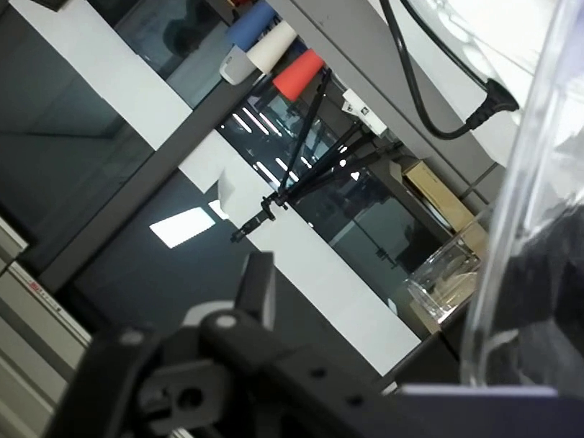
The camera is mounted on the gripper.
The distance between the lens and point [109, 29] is 2.09 meters.
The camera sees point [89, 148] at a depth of 2.25 meters.
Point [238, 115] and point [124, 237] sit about 0.72 meters from each other.
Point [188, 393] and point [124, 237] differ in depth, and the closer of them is point [188, 393].
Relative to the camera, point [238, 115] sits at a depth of 2.07 meters.
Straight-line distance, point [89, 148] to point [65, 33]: 0.46 meters.
